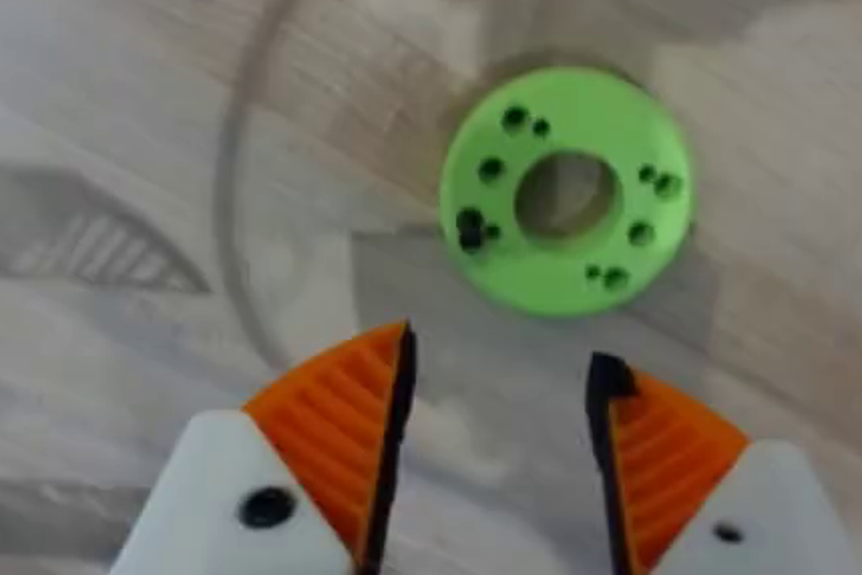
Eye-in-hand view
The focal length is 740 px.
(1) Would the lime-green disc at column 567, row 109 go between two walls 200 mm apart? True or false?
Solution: True.
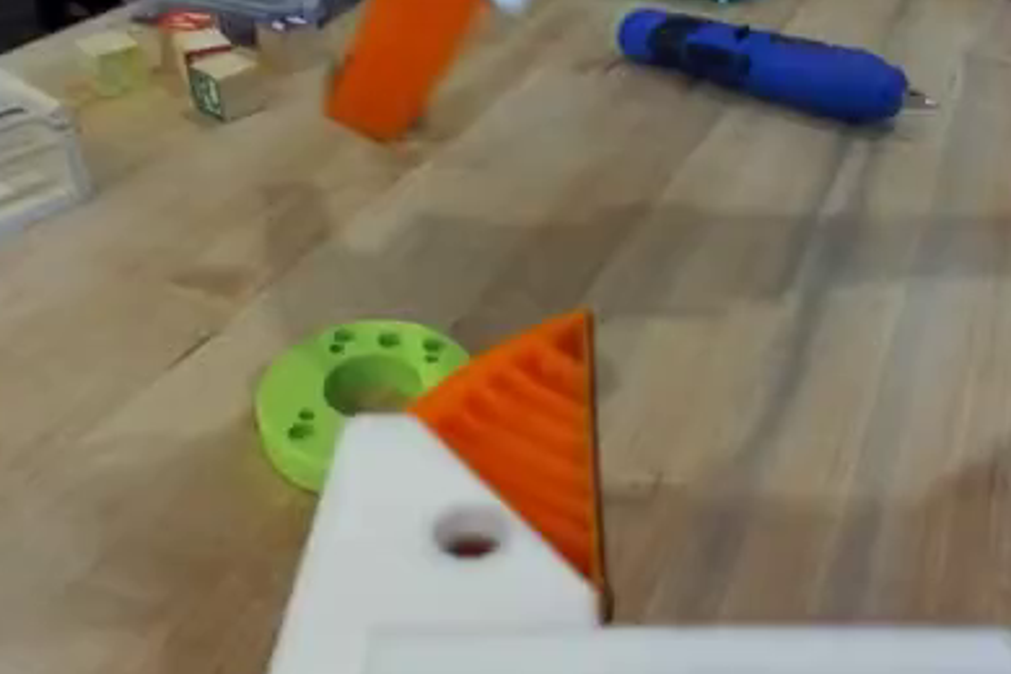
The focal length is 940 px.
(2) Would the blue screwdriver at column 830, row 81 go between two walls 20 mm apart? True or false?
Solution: False.
